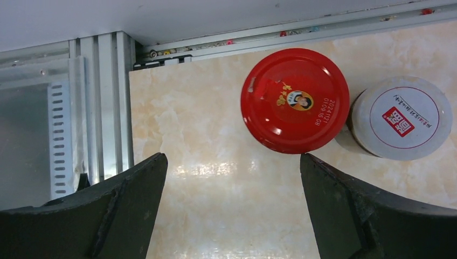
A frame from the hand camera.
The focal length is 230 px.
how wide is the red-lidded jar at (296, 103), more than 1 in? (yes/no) yes
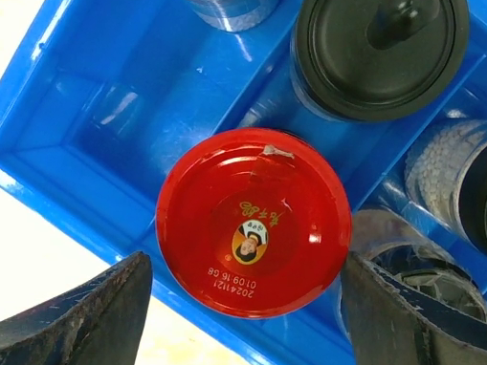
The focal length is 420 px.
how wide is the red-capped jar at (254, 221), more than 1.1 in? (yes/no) yes
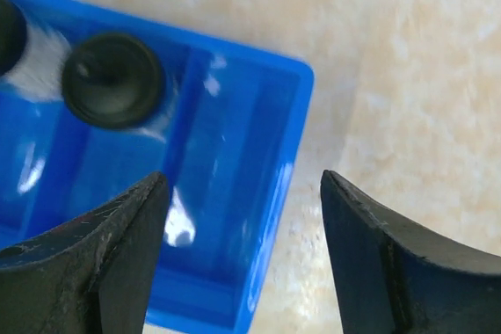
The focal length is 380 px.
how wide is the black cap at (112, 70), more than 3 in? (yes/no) no
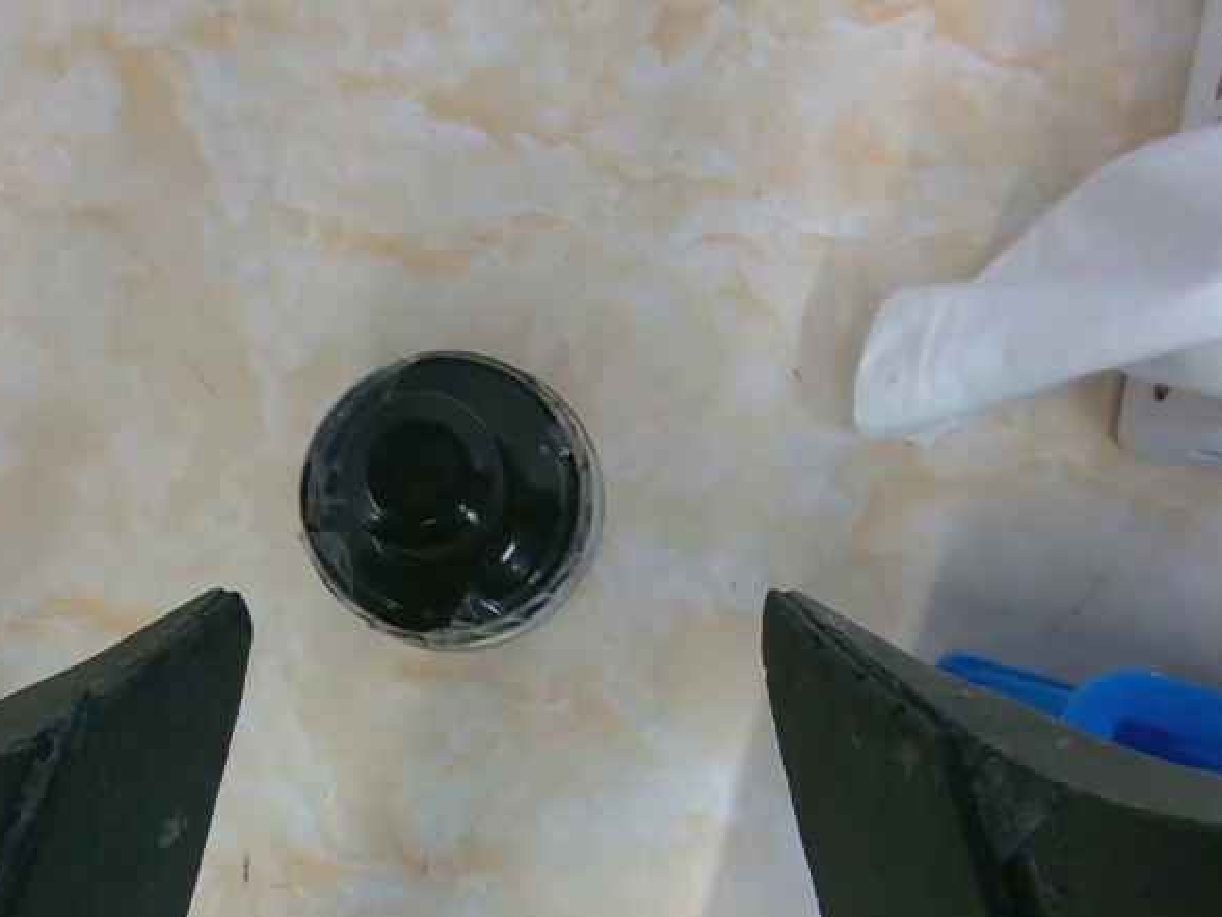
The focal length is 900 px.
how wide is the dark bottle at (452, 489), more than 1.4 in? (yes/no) yes
